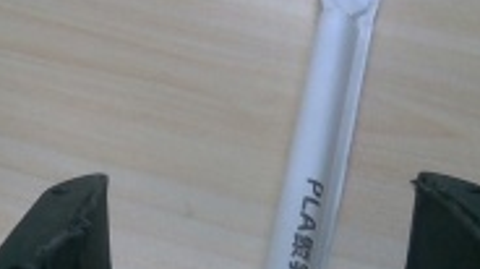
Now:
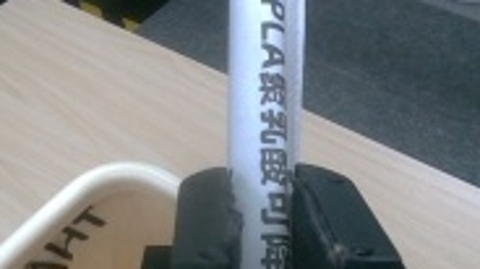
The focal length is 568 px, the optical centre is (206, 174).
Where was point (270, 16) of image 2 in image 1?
moved
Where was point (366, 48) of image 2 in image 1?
out of view
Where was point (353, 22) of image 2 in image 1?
out of view
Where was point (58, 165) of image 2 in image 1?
out of view
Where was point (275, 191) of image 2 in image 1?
moved
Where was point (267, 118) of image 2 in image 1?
moved
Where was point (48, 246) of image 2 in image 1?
out of view
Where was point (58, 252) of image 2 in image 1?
out of view
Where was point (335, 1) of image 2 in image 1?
out of view
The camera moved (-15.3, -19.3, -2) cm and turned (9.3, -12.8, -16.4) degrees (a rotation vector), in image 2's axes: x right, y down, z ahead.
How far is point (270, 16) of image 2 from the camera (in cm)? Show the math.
Match in image 1: it moved, so can't triangulate
Estimated depth ≈ 10.4 cm
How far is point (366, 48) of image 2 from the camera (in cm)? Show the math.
Match in image 1: out of view, so can't triangulate
Estimated depth ≈ 144.0 cm
